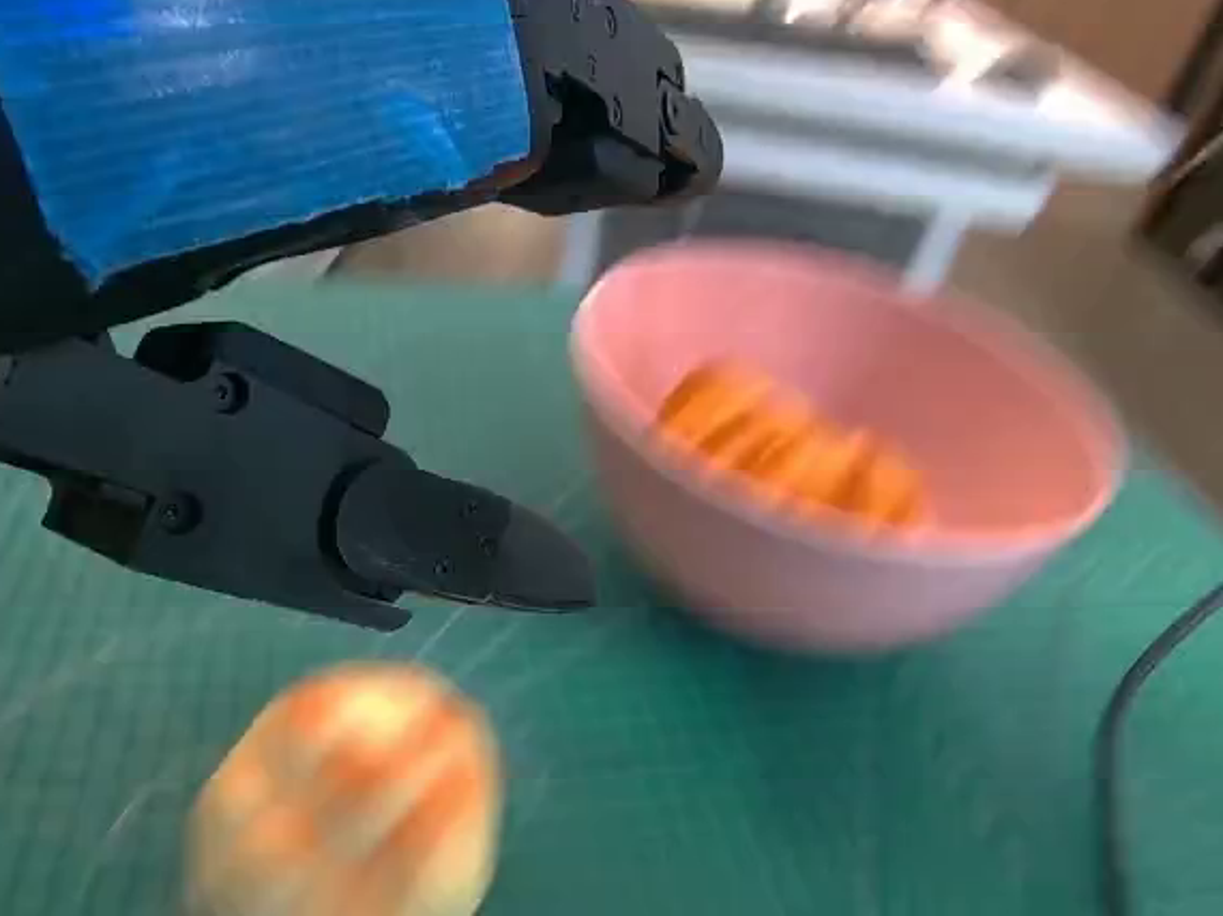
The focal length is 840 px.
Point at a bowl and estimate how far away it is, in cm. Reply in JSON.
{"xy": [1018, 453], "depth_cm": 33.1}
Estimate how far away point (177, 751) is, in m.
0.249
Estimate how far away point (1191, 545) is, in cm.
41.3
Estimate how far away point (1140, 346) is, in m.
2.156
